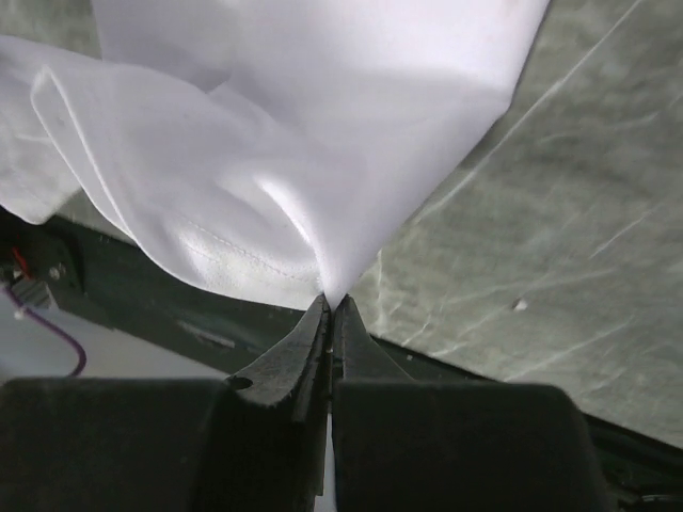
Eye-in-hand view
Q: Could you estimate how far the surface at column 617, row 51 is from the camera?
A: Somewhere near 0.162 m.
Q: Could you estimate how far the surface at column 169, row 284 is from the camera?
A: Somewhere near 0.343 m.
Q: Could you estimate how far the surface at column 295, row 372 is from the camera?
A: Somewhere near 0.080 m.
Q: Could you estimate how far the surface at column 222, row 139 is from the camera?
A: Somewhere near 0.195 m.
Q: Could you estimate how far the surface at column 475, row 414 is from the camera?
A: Somewhere near 0.032 m.
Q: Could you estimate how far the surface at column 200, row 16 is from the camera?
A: Somewhere near 0.200 m.
